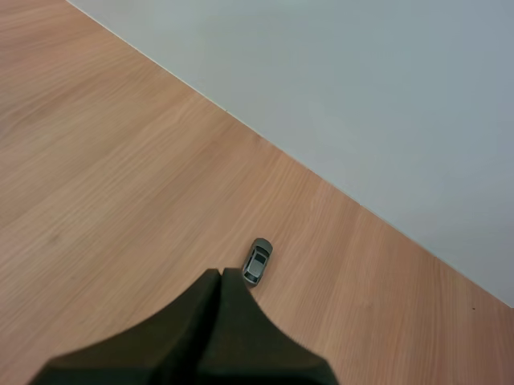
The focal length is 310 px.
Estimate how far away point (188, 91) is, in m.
0.527
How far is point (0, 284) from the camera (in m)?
0.289
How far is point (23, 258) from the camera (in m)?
0.307
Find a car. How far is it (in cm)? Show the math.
Pixel: (259, 254)
Edges: (246, 257), (265, 265)
Apparent size = √((265 - 246)² + (265 - 257)²) = 21 px
Actual size ≈ 2.4 cm
Depth = focal length × actual size / apparent size = 310 × 2.4 / 21 = 35.4 cm
